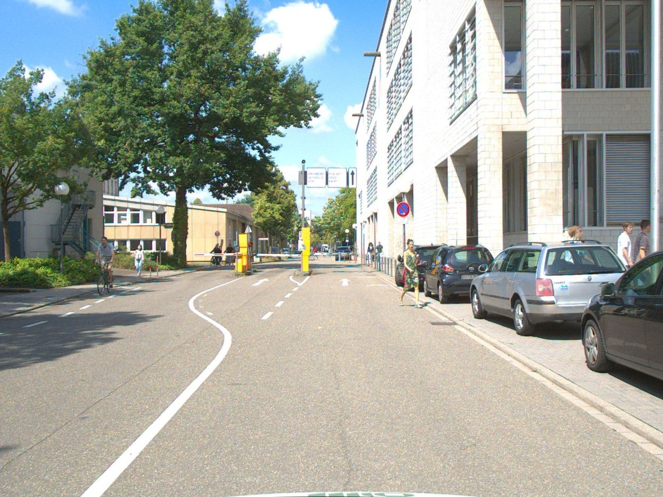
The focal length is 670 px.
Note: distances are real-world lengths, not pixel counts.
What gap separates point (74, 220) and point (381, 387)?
1660 inches

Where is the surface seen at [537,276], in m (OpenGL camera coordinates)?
(3.30, -0.42, -10.78)

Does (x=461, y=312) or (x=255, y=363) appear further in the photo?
(x=461, y=312)

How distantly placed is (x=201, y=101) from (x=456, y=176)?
1968 centimetres

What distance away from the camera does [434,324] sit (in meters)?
13.4

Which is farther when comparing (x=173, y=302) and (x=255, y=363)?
(x=173, y=302)

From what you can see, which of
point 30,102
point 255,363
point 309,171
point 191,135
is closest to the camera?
point 255,363

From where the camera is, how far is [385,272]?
36.2 metres

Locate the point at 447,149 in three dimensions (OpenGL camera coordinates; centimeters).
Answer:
(475, 388, -2749)

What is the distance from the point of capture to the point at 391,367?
28.1 ft

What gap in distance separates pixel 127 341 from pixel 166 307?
21.4ft

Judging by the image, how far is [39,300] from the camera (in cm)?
1953

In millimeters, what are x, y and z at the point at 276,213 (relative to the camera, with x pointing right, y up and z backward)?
(-6171, 3701, -74948)

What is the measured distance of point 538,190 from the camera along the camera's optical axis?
52.1 feet

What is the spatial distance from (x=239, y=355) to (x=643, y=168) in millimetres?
17216

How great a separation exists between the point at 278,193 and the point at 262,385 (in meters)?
71.6

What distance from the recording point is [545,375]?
321 inches

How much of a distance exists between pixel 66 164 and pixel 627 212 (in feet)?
69.8

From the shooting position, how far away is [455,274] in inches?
681

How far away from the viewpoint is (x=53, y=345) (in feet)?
34.6

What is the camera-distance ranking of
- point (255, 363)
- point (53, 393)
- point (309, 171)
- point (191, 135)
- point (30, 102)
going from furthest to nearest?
point (191, 135) → point (309, 171) → point (30, 102) → point (255, 363) → point (53, 393)

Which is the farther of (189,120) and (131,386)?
(189,120)

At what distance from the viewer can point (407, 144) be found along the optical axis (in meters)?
41.3
